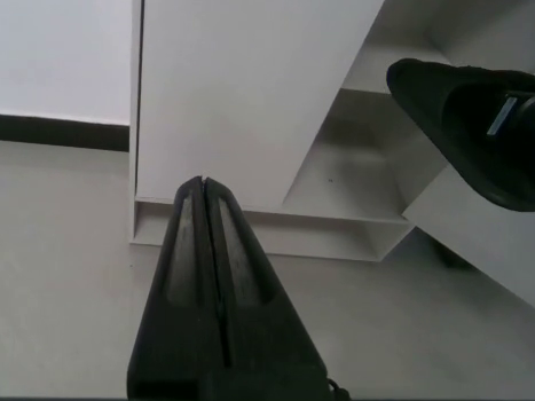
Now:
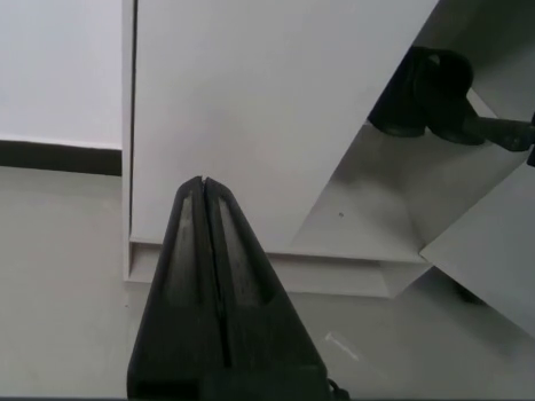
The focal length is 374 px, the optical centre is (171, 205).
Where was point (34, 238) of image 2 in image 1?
[46, 205]
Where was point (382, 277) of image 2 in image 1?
[369, 243]
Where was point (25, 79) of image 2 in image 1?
[39, 56]
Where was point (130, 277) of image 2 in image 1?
[134, 239]
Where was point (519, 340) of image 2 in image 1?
[494, 298]
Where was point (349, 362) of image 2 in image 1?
[338, 316]
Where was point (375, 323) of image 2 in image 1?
[362, 283]
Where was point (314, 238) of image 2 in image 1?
[305, 200]
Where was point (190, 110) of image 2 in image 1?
[193, 69]
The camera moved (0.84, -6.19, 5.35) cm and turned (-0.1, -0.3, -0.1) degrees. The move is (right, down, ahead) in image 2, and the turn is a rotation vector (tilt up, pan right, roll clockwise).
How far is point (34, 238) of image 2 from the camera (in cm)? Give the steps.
Match in image 1: (46, 205)
Lens distortion: small
Corrected for the turn = (46, 205) rotated by (0.1, 0.3, 0.1) degrees = (48, 204)
Parallax in y = 204 - 238 = -34 px
Pixels from centre = 204 - 205 = -1 px
Depth = (focal length × move down - pixels from centre × move ahead) / parallax = (374 × (-6.19) - (-1) × 5.35) / (-34) = (-2315.06 - (-5.35)) / (-34) = -2309.71 / (-34) = 67.9 cm
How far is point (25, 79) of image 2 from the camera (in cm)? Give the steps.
Match in image 1: (39, 56)
Lens distortion: small
Corrected for the turn = (39, 56) rotated by (0.1, 0.3, 0.1) degrees = (41, 55)
Parallax in y = 55 - 79 = -24 px
Pixels from centre = 55 - 205 = -150 px
Depth = (focal length × move down - pixels from centre × move ahead) / parallax = (374 × (-6.19) - (-150) × 5.35) / (-24) = (-2315.06 - (-802.5)) / (-24) = -1512.56 / (-24) = 63.0 cm
